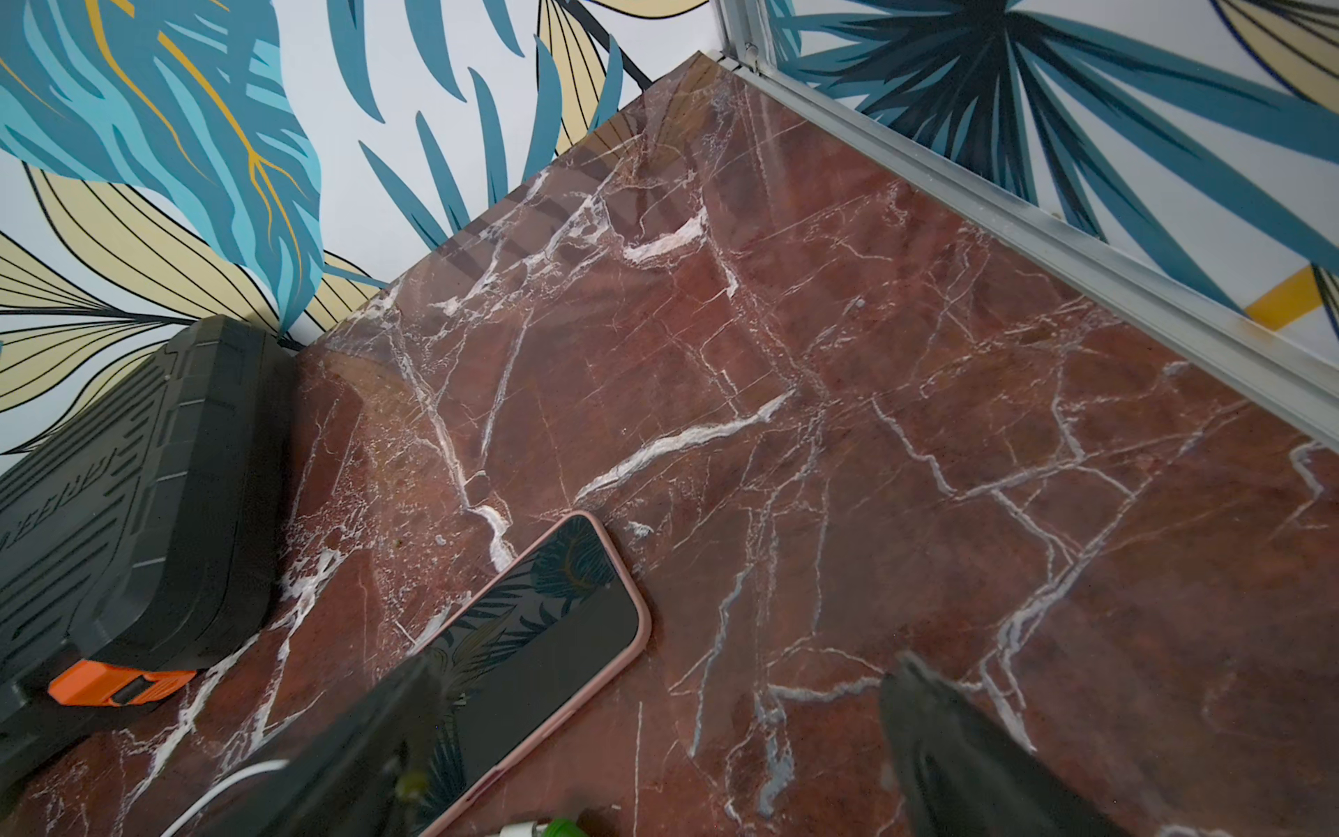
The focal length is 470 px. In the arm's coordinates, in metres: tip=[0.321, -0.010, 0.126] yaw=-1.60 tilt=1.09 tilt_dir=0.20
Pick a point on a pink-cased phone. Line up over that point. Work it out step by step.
Pink-cased phone: at (634, 649)
Spot straight below the gripper: (775, 712)
Gap right in the image ≈ -0.057 m
Gap up in the image ≈ 0.022 m
Image right, in the arm's axes = (cos(yaw), sin(yaw)) = (cos(-1.60), sin(-1.60)) = (-0.029, -1.000)
Image up, in the arm's axes = (-sin(yaw), cos(yaw)) = (1.000, -0.029)
Move = gap right · image right + gap up · image up = -0.057 · (-0.029, -1.000) + 0.022 · (1.000, -0.029) = (0.024, 0.056) m
Target = tip + move = (0.321, -0.010) + (0.024, 0.056) = (0.345, 0.046) m
Distance to move = √(0.024² + 0.056²) = 0.061 m
Lined up before the move (within 0.02 m)? 0.061 ≥ 0.02, so no
